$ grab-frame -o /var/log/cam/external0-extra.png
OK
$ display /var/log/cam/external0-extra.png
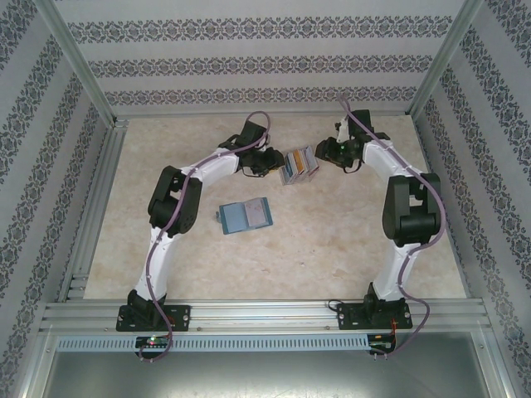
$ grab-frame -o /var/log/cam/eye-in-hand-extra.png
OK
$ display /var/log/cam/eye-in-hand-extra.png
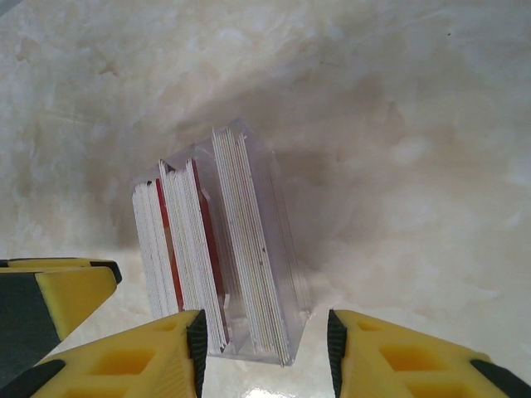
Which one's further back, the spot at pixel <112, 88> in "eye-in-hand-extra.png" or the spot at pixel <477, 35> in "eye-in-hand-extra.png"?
Probably the spot at pixel <112, 88> in "eye-in-hand-extra.png".

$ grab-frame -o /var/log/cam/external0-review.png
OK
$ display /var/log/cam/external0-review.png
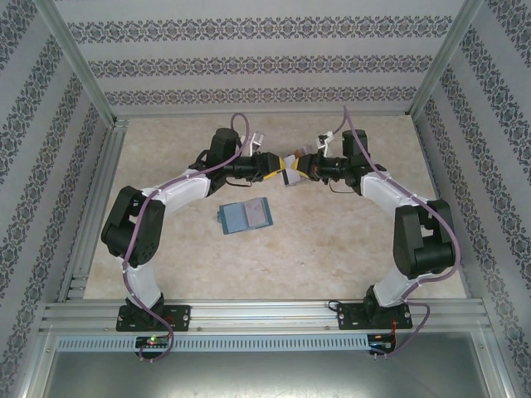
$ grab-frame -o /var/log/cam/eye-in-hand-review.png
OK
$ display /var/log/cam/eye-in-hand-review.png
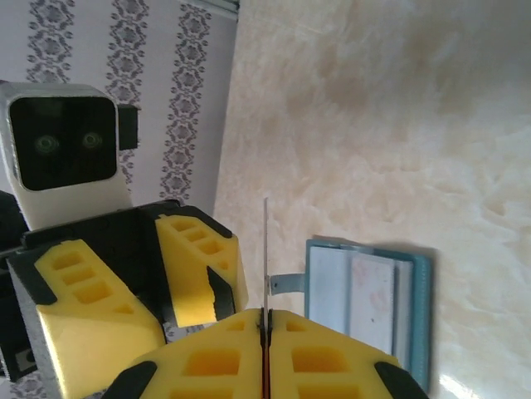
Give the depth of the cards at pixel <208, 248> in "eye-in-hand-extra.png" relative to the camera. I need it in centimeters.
The cards at pixel <208, 248> in "eye-in-hand-extra.png" sits about 14.2 cm away.

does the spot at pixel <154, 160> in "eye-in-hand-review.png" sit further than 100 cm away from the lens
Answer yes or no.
No.

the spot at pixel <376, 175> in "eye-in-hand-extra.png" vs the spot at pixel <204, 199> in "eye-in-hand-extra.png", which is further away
Farther: the spot at pixel <376, 175> in "eye-in-hand-extra.png"

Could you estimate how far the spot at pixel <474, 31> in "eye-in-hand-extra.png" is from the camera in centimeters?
About 14.8 cm from the camera.

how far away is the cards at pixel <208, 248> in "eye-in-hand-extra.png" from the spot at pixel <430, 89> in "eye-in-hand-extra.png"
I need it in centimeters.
The distance is about 13.1 cm.

